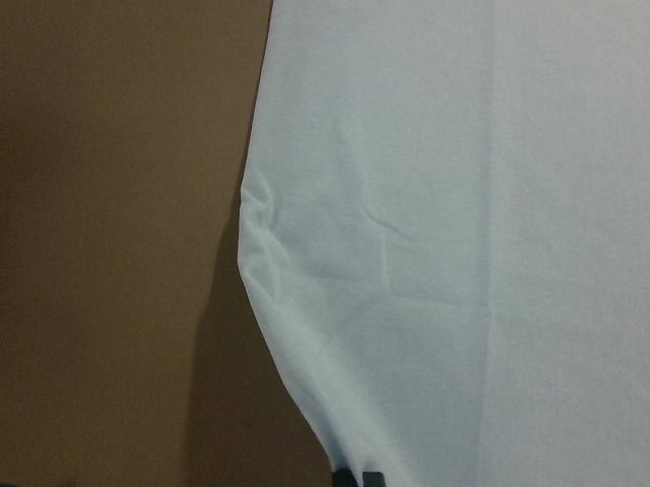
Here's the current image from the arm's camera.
Is it the case that point (382, 280) lies farther from the camera than point (77, 438)?
Options: No | Yes
Yes
Measure point (382, 280) to point (578, 232), straight line.
Options: 10.2 inches | 4.9 inches
4.9 inches
Quick one: how much further out is point (338, 27) than point (29, 147)?
Options: 6.8 inches | 2.1 inches | 3.8 inches | 1.2 inches
2.1 inches
camera to point (404, 349) distance pls
Options: 3.8 inches | 5.9 inches | 9.2 inches | 2.5 inches
9.2 inches
Tell me the distance from the camera to point (181, 162).
Options: 6.2 inches | 4.2 inches | 9.1 inches | 13.5 inches
9.1 inches
